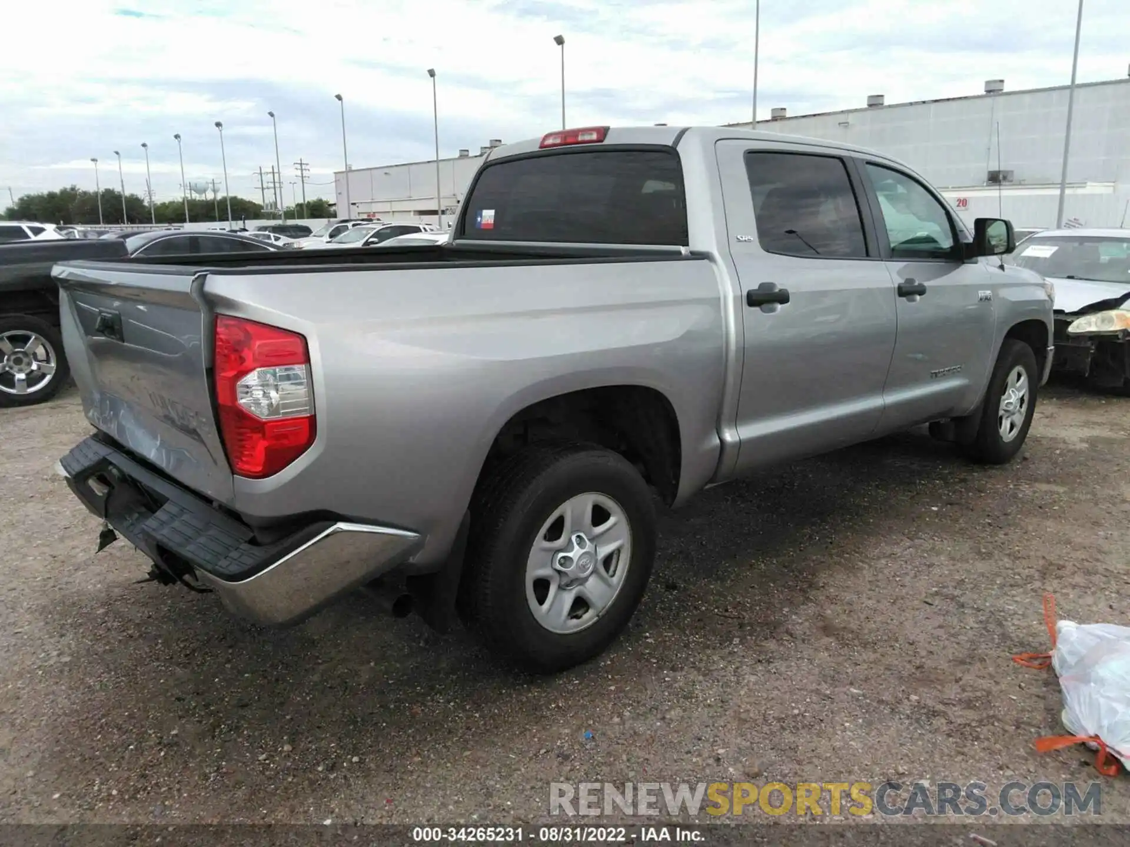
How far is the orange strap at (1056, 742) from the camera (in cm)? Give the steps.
Endpoints: (1036, 739), (1120, 769)
Real size ≈ 27.4 cm
Apparent size = √((1120 - 1036)² + (769 - 739)²) = 89 px
Focal length ≈ 830 px
Distance from the camera = focal length · real size / apparent size = 830 · 27.4 / 89 = 255.5 cm
